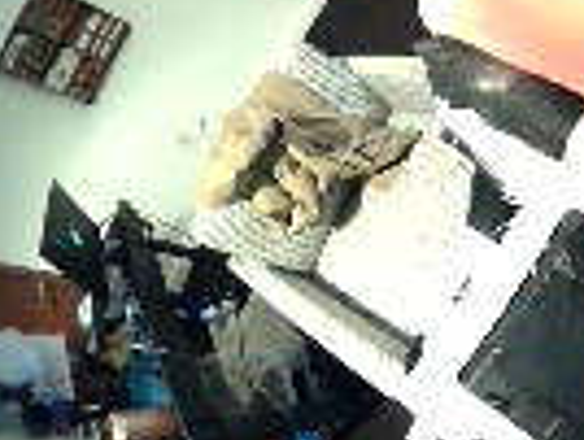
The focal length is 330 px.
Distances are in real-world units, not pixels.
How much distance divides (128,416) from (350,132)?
2.909ft

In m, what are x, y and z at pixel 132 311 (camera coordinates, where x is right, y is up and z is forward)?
(-0.429, -0.226, 0.826)

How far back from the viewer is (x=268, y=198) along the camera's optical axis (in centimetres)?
87.3

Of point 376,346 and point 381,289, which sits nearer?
point 376,346

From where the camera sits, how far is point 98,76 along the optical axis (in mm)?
1777

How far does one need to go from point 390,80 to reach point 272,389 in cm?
109.3

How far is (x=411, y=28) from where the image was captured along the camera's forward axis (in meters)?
1.70

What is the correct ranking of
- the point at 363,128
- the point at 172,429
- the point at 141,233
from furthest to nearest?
the point at 141,233
the point at 363,128
the point at 172,429

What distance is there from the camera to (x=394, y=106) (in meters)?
1.06

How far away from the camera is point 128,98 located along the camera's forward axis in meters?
1.96

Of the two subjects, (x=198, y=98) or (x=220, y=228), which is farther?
(x=198, y=98)

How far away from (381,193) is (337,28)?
175.4 cm

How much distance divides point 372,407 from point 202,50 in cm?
228.0

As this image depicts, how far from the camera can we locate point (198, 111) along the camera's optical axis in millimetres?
2234

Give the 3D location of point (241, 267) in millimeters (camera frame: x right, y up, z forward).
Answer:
(-166, -152, 1073)

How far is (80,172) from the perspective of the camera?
6.333 feet

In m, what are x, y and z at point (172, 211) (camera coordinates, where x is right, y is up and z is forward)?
(-0.855, 0.076, 2.350)

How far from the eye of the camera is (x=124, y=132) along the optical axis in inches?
79.27

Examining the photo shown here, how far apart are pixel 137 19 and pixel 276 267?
1823 millimetres

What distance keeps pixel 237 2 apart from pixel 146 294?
6.764 feet

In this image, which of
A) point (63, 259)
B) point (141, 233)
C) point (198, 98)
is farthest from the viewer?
point (198, 98)

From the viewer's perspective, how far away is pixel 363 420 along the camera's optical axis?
1103 mm

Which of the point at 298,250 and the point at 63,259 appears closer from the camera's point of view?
the point at 63,259
